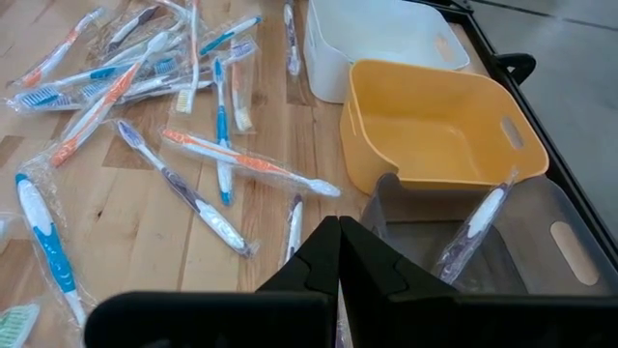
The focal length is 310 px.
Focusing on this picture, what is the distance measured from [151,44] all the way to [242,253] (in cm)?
27.2

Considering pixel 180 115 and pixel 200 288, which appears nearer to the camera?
pixel 200 288

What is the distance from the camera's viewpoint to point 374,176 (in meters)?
0.297

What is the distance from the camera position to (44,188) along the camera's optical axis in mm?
268

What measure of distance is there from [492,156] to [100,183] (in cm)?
42.5

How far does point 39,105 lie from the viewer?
11.55 inches

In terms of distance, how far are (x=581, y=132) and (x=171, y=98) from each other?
2717mm

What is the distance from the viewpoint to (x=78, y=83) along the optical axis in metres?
0.313

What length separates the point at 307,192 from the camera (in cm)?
32.7

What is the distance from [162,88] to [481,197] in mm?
362

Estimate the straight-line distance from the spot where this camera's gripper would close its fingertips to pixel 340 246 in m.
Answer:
0.027

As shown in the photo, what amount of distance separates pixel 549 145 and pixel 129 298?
537mm

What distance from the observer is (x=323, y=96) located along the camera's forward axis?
0.408m

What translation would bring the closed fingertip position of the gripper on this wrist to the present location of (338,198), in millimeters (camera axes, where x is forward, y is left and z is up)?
(222, -20, -6)

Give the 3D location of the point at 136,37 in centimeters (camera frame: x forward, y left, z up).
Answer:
(39.2, 21.8, 17.4)

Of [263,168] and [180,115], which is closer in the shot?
[263,168]

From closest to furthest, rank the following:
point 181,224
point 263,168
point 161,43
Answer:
1. point 181,224
2. point 263,168
3. point 161,43

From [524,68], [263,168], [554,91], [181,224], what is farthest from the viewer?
[554,91]

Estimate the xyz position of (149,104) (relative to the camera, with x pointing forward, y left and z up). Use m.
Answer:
(0.344, 0.177, 0.078)

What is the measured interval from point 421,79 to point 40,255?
0.405 meters

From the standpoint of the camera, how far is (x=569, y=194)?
39.4 centimetres

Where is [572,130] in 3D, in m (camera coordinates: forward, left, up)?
(2.133, -1.803, 0.304)

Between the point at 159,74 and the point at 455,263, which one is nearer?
the point at 455,263

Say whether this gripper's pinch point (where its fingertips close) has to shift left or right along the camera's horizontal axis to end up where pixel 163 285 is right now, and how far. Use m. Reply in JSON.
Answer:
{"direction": "left", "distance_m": 0.127}

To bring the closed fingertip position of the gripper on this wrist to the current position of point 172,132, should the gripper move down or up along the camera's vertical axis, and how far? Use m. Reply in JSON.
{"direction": "up", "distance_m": 0.063}

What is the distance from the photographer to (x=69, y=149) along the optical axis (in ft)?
0.963

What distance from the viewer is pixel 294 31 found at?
0.477 m
